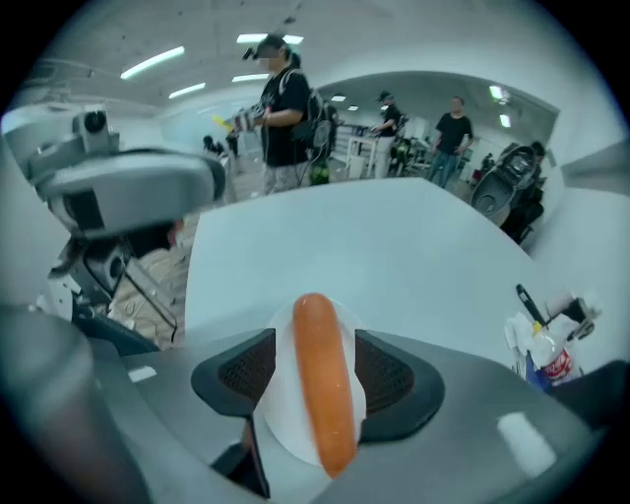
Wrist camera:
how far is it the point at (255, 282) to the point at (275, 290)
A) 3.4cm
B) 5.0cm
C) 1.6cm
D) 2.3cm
A
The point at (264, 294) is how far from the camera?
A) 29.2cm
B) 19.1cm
B
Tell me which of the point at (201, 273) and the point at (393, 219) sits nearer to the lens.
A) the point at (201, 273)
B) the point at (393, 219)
A
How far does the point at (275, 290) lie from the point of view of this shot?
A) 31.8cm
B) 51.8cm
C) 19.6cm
C
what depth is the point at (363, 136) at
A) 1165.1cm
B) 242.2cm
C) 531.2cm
B
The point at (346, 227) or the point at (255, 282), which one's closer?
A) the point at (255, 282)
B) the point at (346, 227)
A
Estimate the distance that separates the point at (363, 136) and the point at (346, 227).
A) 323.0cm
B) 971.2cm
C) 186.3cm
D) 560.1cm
A
